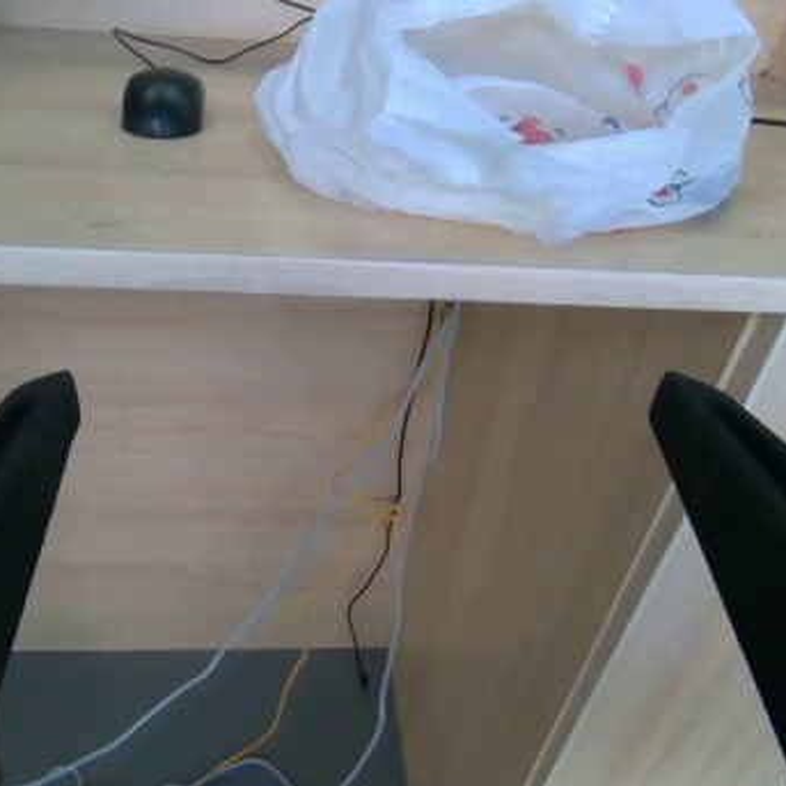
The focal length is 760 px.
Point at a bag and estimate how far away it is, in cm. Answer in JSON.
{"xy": [523, 104], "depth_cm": 56.0}
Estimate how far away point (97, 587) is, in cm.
121.5
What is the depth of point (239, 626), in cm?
128.5
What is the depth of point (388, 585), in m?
1.210
